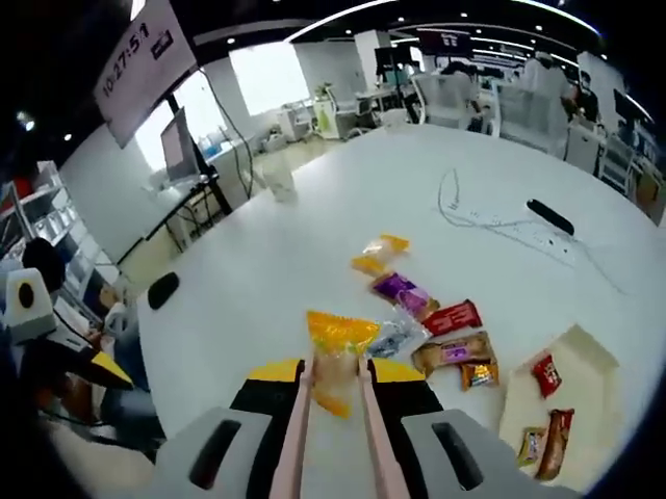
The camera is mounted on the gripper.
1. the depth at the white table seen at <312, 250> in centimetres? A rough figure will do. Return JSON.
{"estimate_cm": 36}
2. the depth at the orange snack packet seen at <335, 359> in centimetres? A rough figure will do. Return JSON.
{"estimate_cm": 11}
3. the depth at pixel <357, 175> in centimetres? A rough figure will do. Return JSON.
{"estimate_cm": 52}
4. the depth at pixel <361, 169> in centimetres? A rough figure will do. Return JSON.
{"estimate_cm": 54}
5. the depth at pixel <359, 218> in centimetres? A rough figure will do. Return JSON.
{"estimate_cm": 39}
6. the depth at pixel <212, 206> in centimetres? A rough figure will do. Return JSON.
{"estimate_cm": 240}
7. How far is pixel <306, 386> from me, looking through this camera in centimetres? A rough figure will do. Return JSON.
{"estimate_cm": 8}
